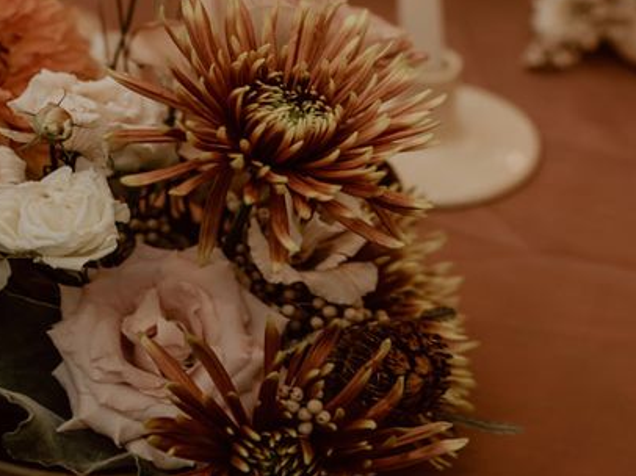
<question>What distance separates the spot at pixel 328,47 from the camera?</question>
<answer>68.5 cm</answer>
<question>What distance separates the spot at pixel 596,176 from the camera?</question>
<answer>92.1 cm</answer>
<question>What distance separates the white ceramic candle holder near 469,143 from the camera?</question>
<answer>93.2 cm</answer>
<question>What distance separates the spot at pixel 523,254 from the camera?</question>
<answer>87.5 cm</answer>
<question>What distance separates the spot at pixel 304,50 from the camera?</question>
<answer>67.6 cm</answer>
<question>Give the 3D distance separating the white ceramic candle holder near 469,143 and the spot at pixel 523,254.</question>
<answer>8.1 cm</answer>
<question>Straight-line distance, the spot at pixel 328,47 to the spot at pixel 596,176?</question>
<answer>27.6 cm</answer>
